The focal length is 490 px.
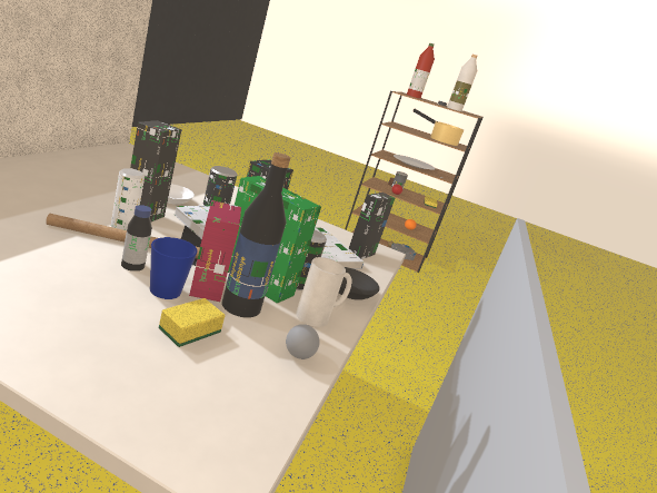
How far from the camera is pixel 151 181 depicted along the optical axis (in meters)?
1.083

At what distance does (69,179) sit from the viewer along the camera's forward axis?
1216 millimetres

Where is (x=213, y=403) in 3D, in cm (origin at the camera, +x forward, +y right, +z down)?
(68.4, -16.0, 21.6)

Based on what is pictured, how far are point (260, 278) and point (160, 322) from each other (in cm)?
18.6

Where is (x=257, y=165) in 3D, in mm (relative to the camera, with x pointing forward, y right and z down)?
(1040, -155, -175)

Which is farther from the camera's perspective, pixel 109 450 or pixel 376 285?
pixel 376 285

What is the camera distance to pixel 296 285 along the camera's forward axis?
101.1 centimetres

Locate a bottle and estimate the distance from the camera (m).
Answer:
(257, 245), 0.841 m

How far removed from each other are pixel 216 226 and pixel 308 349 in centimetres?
26.5

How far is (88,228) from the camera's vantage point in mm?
978

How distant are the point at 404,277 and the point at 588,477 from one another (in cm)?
134.0

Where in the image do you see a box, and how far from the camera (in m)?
(156,163), 1.065 m

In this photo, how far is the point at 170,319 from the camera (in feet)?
2.514

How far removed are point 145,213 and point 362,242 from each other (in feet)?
1.940

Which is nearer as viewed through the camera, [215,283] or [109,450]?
[109,450]

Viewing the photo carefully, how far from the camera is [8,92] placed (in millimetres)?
1153

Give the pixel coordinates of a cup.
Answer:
(170, 268)

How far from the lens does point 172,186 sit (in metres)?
1.331

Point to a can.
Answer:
(220, 185)

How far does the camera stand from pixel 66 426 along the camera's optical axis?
1.894 ft
